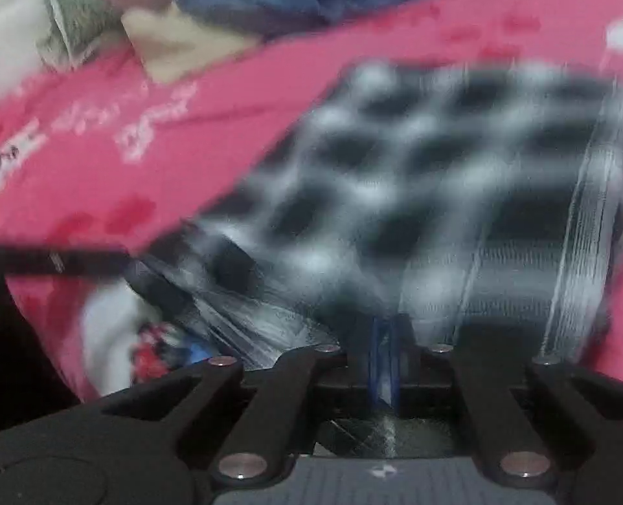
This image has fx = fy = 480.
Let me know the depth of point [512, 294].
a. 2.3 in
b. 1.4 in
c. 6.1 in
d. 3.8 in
c

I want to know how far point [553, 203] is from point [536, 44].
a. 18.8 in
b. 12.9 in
b

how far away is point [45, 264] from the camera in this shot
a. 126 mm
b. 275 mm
b

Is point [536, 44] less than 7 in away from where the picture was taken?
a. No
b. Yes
a

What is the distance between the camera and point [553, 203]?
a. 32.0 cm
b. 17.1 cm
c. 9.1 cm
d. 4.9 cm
b

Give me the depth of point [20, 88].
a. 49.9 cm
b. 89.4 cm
b

